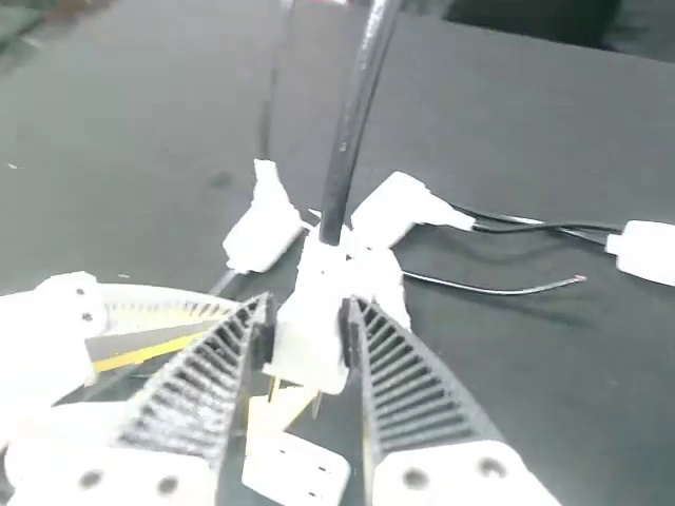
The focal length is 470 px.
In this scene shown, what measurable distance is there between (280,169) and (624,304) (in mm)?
256

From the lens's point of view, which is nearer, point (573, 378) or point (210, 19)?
point (573, 378)

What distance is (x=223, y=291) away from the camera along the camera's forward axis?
0.324 metres

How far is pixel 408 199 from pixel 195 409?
0.835ft

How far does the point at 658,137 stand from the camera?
33.1 cm

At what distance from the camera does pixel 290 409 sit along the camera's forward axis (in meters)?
0.176

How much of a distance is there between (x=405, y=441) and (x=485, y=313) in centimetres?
20.8

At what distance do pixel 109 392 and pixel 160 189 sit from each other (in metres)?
0.170

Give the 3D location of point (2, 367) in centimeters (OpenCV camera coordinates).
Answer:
(-10.8, 3.6, 14.9)

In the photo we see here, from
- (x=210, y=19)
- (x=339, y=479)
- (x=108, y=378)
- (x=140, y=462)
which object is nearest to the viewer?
(x=140, y=462)

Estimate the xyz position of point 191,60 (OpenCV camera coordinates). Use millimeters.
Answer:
(-162, -200, 495)

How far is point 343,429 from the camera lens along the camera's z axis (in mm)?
257

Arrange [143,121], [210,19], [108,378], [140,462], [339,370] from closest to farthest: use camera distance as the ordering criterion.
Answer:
[140,462], [339,370], [108,378], [143,121], [210,19]

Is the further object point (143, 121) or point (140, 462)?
point (143, 121)

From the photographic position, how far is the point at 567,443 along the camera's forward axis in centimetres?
23.2

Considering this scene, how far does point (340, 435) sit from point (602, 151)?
26.0cm

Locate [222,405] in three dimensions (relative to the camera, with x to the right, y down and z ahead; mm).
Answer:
(-24, 29, 91)

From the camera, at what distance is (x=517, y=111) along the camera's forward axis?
0.370 m

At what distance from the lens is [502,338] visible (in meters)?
0.269

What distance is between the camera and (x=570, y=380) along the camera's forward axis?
0.249m

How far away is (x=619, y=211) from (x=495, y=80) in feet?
0.517

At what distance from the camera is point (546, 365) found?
0.256 meters
